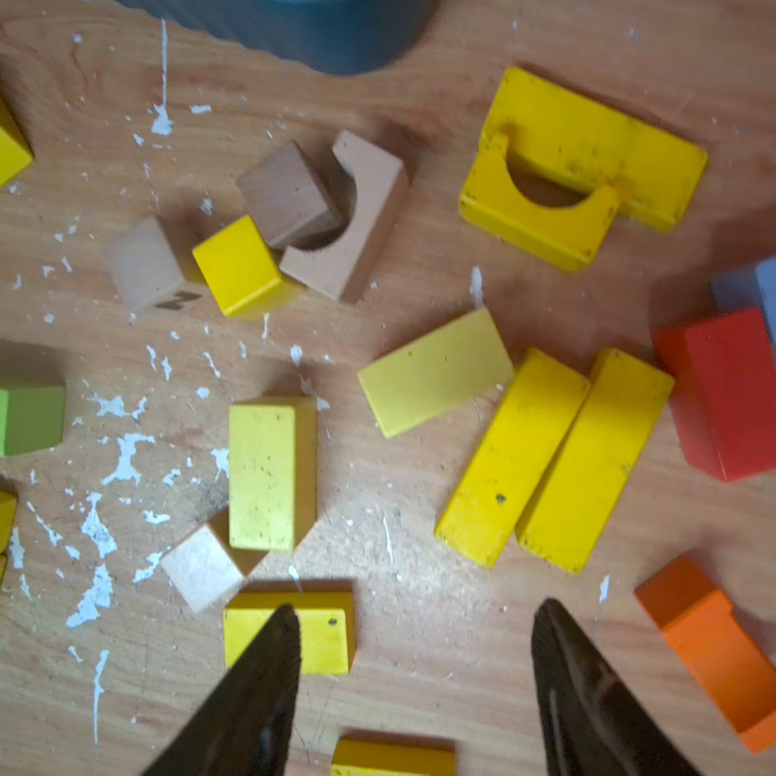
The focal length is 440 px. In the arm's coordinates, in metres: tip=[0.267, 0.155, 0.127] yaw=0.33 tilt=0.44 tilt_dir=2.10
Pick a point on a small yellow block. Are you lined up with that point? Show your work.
Small yellow block: pixel (325, 636)
Spot straight below the gripper: (446, 483)
Gap right in the picture ≈ -0.055 m
Gap up in the picture ≈ -0.065 m
Picture right, in the arm's axes = (cos(yaw), sin(yaw)) = (cos(0.33), sin(0.33)) = (0.946, 0.324)
Picture up, in the arm's axes = (-sin(yaw), cos(yaw)) = (-0.324, 0.946)
Move = gap right * picture right + gap up * picture up = -0.055 * (0.946, 0.324) + (-0.065) * (-0.324, 0.946) = (-0.031, -0.079) m
New position = tip + move = (0.267, 0.155) + (-0.031, -0.079) = (0.236, 0.076) m
Distance to move = sqrt((-0.031)^2 + (-0.079)^2) = 0.085 m
Lined up (within 0.02 m)? 0.085 >= 0.02, so no
